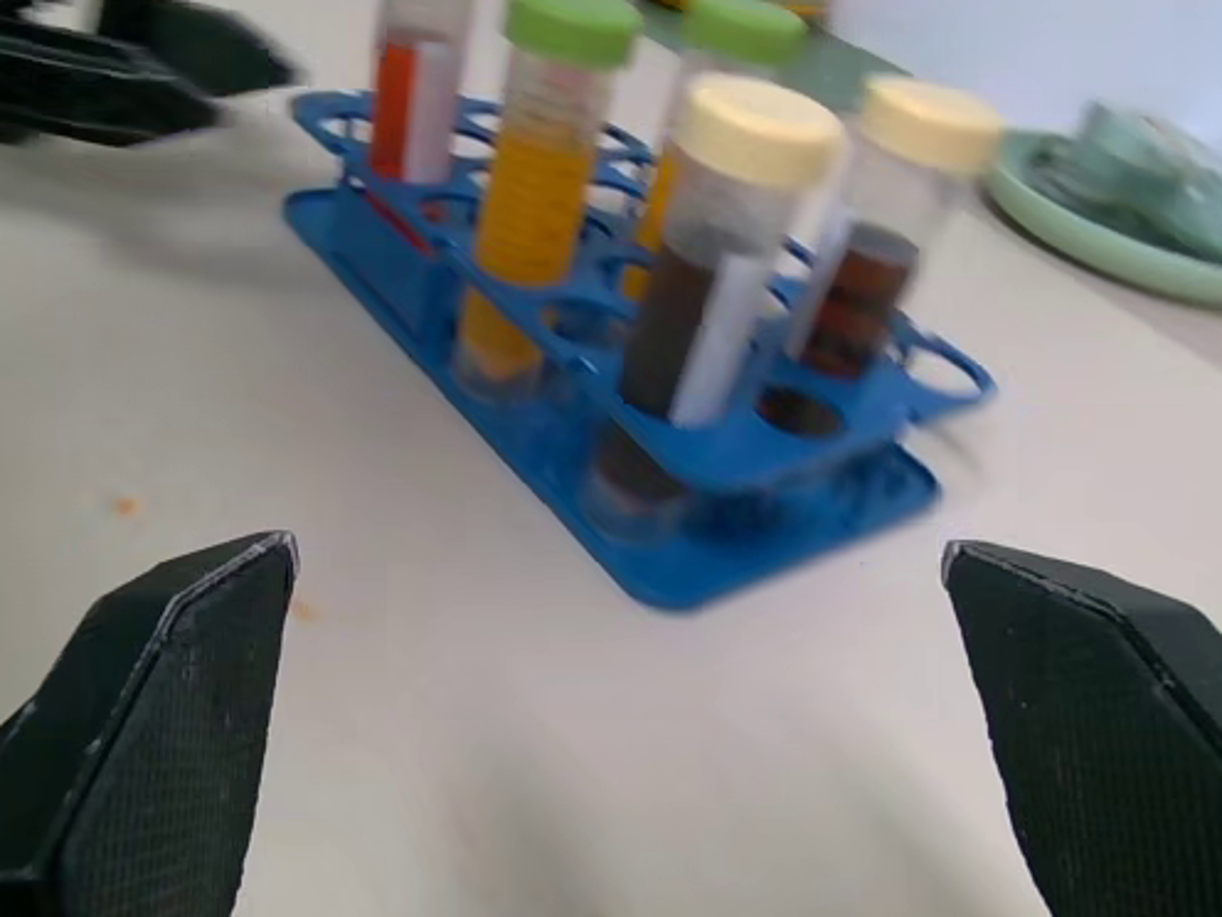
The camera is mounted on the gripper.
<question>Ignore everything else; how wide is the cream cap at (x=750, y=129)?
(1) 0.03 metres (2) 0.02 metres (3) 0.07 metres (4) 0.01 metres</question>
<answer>(1) 0.03 metres</answer>
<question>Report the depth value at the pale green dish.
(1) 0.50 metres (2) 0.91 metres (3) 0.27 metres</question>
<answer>(1) 0.50 metres</answer>
